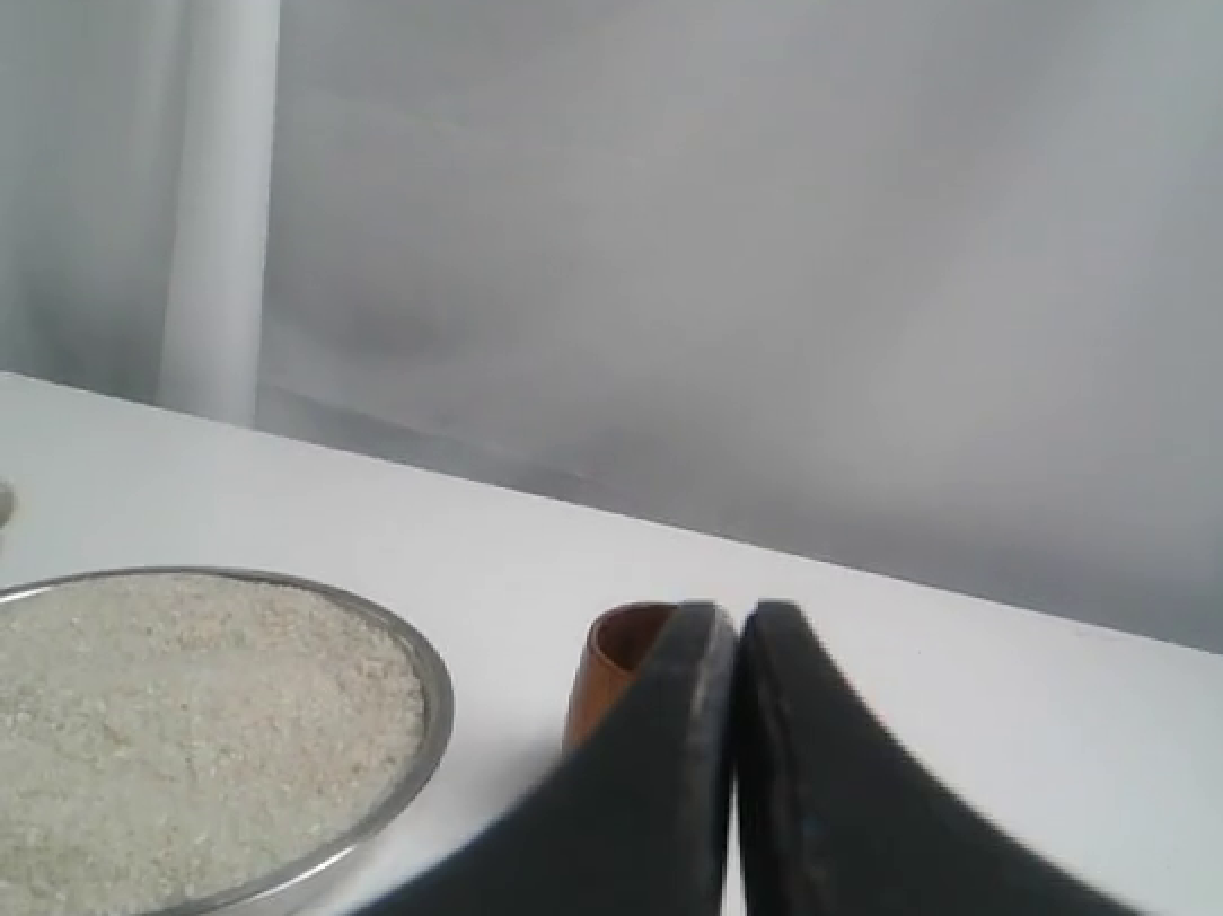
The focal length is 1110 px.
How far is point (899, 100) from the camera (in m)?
0.75
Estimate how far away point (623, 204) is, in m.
0.82
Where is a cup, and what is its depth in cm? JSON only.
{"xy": [623, 632], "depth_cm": 47.8}
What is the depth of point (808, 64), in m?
0.76
